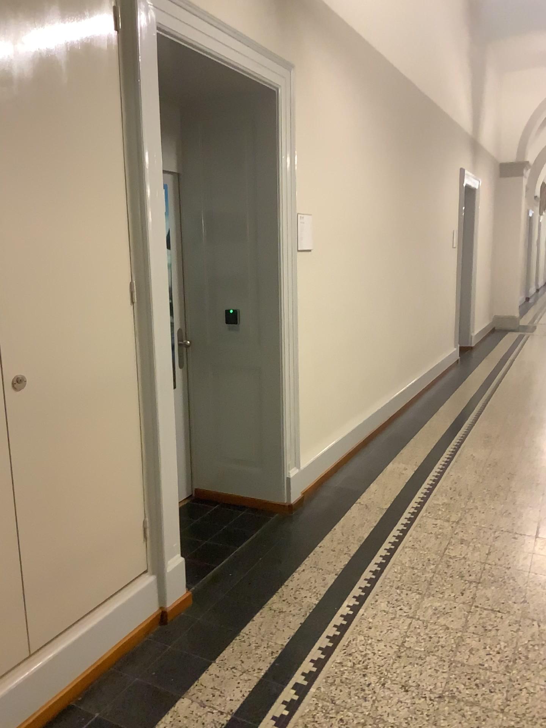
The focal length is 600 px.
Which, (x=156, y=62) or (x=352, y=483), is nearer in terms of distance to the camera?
(x=156, y=62)

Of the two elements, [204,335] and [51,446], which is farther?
[204,335]

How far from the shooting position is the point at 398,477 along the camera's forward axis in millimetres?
4059

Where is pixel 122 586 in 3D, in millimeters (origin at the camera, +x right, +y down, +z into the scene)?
(-581, 893, 2352)

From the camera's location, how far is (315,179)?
3752mm

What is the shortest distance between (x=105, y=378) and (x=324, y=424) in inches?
87.7

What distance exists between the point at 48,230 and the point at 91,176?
29cm

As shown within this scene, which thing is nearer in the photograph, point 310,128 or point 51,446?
point 51,446

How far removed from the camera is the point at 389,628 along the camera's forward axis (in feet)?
8.02

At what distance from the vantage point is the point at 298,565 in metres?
2.94

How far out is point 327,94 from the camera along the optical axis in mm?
3840

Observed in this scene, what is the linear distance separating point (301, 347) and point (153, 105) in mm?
1855

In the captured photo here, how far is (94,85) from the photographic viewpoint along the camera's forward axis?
6.68 feet

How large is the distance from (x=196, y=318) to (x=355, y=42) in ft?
7.81

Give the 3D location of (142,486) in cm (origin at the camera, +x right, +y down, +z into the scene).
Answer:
(-52, 52, 242)

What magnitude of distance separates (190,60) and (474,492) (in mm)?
2916

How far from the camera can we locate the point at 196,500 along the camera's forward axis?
3787 millimetres

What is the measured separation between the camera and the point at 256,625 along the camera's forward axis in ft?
8.10

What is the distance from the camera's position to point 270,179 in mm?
3275

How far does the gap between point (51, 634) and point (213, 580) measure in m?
0.94

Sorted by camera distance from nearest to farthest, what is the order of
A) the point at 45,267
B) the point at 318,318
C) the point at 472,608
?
the point at 45,267 < the point at 472,608 < the point at 318,318

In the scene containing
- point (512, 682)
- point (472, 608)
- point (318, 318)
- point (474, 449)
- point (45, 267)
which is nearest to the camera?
point (45, 267)

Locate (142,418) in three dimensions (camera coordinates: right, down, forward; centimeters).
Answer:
(-51, 24, 237)
